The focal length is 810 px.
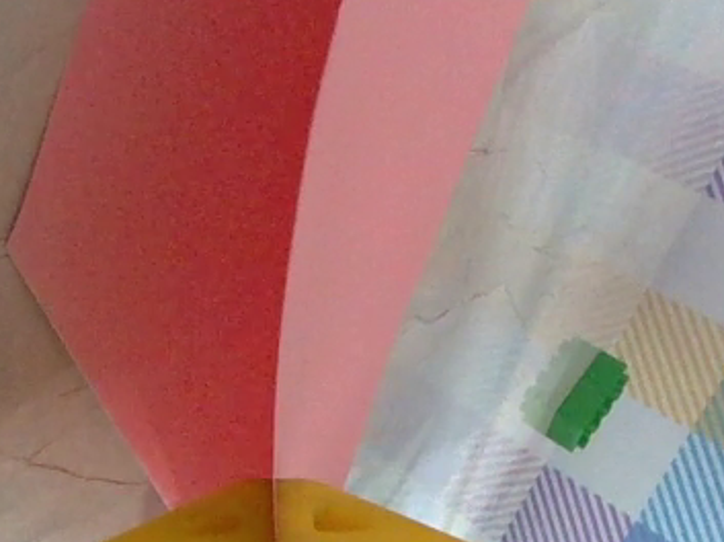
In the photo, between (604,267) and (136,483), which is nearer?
(136,483)

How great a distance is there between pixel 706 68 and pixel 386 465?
23.9cm

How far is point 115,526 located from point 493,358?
19.5 centimetres

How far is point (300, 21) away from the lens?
7.2cm

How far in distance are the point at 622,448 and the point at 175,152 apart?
69.0 cm

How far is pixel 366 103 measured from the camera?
0.135m

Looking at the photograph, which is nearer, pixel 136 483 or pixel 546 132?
pixel 136 483

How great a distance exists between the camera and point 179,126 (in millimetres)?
75

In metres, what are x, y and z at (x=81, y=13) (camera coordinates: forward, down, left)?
(0.074, -0.025, 0.027)

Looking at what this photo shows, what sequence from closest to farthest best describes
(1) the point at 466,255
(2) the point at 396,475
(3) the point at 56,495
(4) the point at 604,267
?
(3) the point at 56,495 → (1) the point at 466,255 → (2) the point at 396,475 → (4) the point at 604,267

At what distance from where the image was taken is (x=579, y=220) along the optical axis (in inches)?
12.11

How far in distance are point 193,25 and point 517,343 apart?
27.6 centimetres

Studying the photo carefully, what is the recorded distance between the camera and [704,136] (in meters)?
0.470

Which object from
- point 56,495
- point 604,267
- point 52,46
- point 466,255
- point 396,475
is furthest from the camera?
point 604,267

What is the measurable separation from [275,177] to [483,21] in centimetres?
9.4

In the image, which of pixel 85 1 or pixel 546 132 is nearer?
pixel 85 1

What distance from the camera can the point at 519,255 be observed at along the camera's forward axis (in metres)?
0.261

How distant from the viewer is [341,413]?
17.8 cm

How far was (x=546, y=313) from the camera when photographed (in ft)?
1.148

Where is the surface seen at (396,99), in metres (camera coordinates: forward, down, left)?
(0.143, -0.030, -0.006)

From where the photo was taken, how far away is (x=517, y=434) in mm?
456

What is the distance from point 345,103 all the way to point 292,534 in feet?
0.245

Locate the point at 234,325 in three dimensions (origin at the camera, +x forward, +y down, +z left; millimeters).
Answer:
(84, 6, 13)
